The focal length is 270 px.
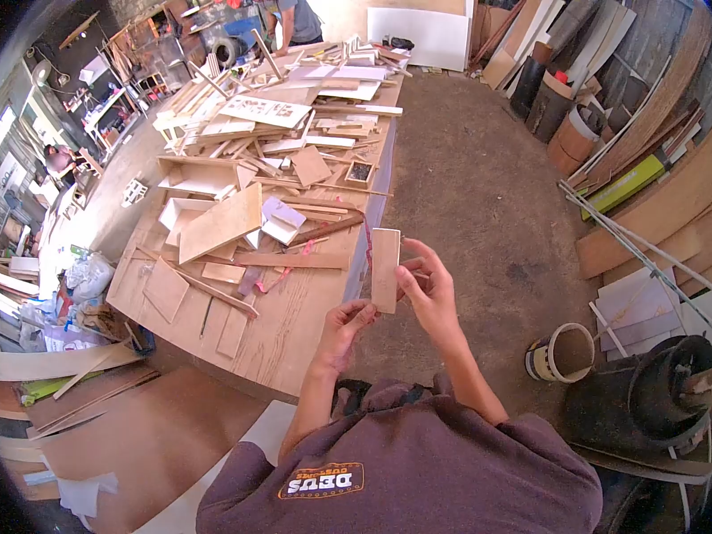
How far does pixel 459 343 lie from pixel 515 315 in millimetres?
1439

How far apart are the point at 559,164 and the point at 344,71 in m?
1.994

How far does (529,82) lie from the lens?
5.898ft

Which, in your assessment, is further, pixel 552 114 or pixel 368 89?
pixel 552 114

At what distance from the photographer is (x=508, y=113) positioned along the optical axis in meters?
2.189

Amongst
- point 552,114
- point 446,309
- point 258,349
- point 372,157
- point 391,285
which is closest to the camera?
point 446,309

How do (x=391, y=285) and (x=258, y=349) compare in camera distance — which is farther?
(x=258, y=349)

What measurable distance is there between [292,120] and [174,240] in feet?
2.379

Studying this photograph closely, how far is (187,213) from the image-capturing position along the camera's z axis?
0.991 m

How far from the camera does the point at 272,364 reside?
2.638ft

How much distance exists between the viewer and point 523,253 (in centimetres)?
163.1

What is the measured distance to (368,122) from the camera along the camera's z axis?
3.745ft

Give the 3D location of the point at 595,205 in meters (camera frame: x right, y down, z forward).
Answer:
(1.958, -0.487, 1.553)

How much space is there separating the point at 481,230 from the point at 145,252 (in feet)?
6.614

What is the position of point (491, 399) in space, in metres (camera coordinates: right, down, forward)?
(0.210, 0.212, 0.355)

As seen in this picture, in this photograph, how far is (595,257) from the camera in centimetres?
144.1

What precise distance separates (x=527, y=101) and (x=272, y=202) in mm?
2609

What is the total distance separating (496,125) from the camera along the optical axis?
2.173 meters

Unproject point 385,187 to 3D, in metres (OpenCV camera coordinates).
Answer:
(0.214, -0.587, 1.951)

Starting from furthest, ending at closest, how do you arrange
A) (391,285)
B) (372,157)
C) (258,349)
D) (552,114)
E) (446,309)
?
(552,114), (372,157), (258,349), (391,285), (446,309)

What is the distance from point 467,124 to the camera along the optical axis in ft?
7.288

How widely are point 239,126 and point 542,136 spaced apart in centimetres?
251.9
